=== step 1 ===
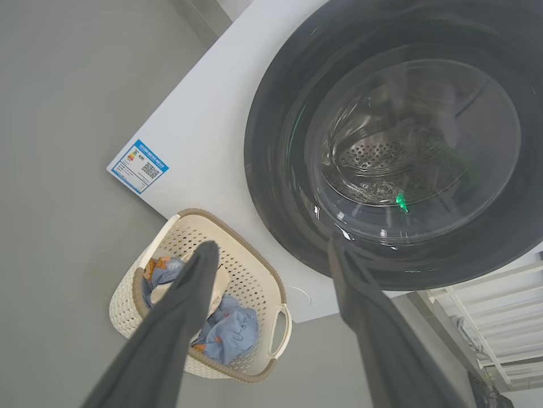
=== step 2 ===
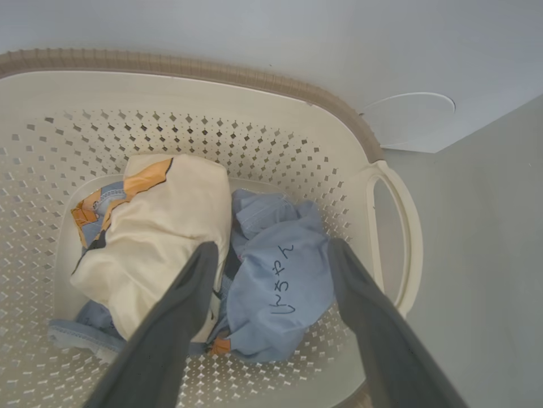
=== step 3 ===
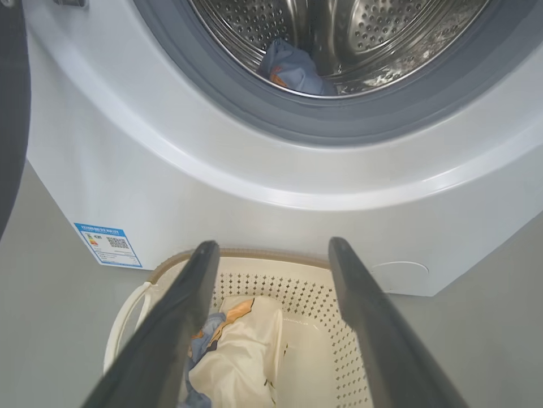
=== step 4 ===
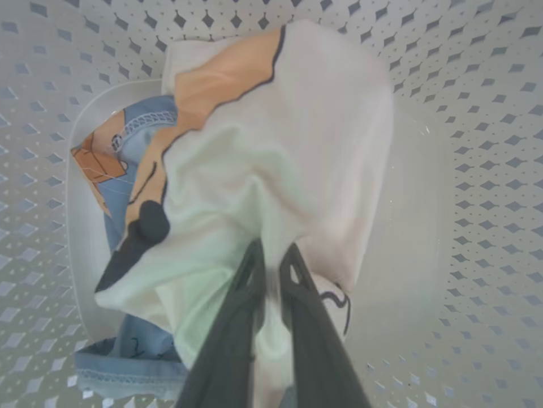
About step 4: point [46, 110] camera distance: 12 centimetres
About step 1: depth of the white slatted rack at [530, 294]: 152 centimetres
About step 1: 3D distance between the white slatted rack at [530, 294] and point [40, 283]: 217 centimetres
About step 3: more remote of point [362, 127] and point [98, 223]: Point [98, 223]
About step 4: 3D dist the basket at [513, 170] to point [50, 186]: 23 centimetres
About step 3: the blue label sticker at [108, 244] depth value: 40 centimetres
